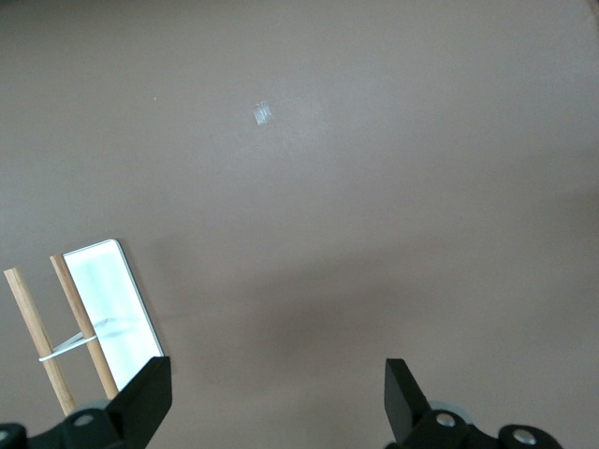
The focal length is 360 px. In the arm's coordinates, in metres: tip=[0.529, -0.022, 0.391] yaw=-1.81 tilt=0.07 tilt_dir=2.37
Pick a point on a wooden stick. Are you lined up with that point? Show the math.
Wooden stick: at (13, 275)
Where the gripper would land: (305, 230)
Gap right in the image: about -0.353 m
Gap up in the image: about -0.029 m
Image right, in the arm's axes = (cos(yaw), sin(yaw)) = (cos(-1.81), sin(-1.81)) = (-0.237, -0.972)
Image up, in the arm's axes = (-sin(yaw), cos(yaw)) = (0.972, -0.237)
Move = gap right * image right + gap up * image up = -0.353 * (-0.237, -0.972) + (-0.029) * (0.972, -0.237) = (0.055, 0.350) m
Target = tip + move = (0.529, -0.022) + (0.055, 0.350) = (0.584, 0.328) m
Length of the move = sqrt(0.055^2 + 0.350^2) = 0.354 m
Lined up (within 0.02 m)? 0.354 >= 0.02, so no
